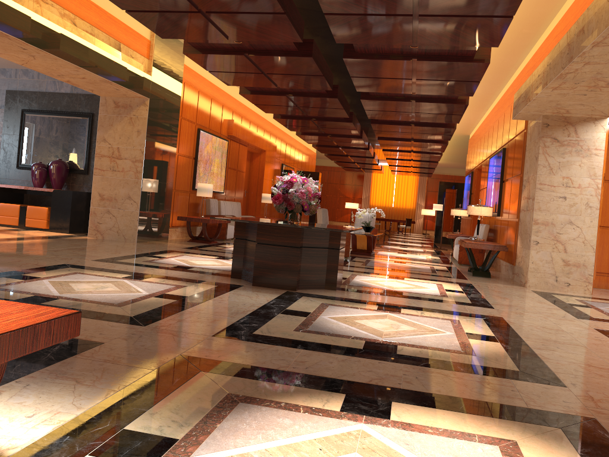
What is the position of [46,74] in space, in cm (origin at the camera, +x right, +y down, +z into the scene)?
(-419, -217, 857)

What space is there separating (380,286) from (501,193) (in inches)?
212

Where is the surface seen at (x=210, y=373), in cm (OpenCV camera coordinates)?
(-51, 90, 287)

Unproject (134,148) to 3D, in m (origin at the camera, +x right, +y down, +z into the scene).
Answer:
(-3.23, -1.12, 10.01)

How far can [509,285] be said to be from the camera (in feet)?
27.5

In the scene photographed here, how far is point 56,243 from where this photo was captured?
28.5ft

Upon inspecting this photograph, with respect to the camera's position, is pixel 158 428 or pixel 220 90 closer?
pixel 158 428

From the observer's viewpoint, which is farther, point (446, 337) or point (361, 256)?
point (361, 256)

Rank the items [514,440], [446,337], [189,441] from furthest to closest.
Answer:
1. [446,337]
2. [514,440]
3. [189,441]

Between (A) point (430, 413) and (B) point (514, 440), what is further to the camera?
(A) point (430, 413)

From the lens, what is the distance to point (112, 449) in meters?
1.93

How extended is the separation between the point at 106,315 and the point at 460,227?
17.1 metres

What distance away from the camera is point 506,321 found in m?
5.25

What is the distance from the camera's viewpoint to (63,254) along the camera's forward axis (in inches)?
289

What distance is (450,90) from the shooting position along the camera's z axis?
31.2 feet

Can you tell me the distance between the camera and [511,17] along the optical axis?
5.94 meters

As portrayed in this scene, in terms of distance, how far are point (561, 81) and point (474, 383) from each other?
462 cm

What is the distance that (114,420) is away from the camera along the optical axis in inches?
85.6

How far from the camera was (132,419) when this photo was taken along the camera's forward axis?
2196 millimetres

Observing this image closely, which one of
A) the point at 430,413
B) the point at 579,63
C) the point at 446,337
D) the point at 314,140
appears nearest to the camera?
the point at 430,413

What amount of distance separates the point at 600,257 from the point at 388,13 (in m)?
5.95

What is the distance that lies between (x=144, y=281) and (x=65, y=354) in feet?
8.94

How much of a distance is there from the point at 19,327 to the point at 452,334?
3.64m
